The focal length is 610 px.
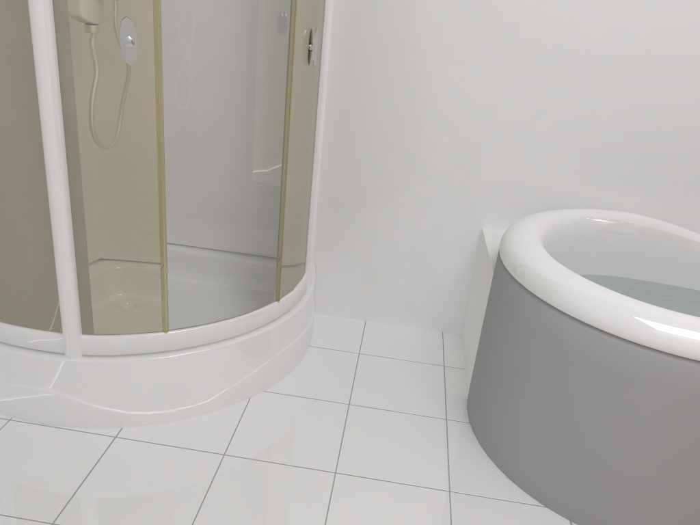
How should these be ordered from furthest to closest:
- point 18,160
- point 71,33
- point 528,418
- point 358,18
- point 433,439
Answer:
1. point 358,18
2. point 433,439
3. point 528,418
4. point 18,160
5. point 71,33

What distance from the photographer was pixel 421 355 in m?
2.41

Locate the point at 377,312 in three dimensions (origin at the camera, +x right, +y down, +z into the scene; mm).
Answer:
(116, 213, 2600)

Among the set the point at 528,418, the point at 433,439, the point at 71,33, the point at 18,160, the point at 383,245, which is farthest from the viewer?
the point at 383,245

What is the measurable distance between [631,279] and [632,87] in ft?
2.25

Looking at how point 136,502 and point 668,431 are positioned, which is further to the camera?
point 136,502

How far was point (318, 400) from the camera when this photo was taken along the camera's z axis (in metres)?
2.07

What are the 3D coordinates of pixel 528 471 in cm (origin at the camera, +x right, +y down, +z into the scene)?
(51, 60, 174)

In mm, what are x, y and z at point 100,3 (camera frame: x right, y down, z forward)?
(-582, -602, 1411)

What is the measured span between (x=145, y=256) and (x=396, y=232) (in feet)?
3.54

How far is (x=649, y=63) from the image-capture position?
6.90 feet

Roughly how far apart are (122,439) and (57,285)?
501 mm

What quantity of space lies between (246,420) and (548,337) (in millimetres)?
970

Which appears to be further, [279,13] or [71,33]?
[279,13]

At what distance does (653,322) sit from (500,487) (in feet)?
2.23

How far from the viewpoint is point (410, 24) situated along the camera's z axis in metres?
2.15

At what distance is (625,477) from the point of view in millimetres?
1561

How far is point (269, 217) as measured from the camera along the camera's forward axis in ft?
8.13

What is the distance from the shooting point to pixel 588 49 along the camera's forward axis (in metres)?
2.11

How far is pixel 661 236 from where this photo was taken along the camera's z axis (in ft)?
7.14

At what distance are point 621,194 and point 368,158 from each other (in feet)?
3.17

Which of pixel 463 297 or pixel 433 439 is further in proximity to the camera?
pixel 463 297

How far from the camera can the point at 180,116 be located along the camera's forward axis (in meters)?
2.36
